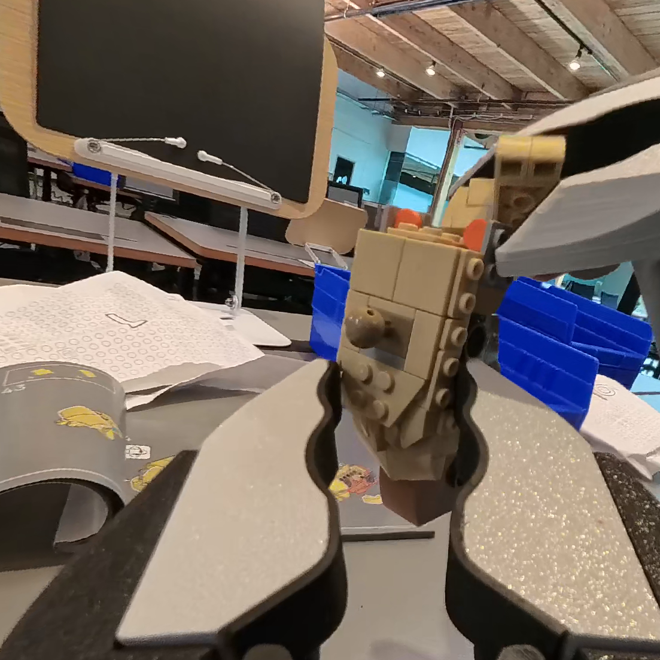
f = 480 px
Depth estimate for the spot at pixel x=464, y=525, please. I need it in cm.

7.0

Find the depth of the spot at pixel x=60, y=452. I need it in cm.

22.3

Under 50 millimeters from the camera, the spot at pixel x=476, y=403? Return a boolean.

false

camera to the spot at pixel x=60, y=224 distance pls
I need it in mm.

1818

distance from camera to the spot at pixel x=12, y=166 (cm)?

248.2

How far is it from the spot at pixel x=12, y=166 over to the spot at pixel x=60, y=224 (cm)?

88.7

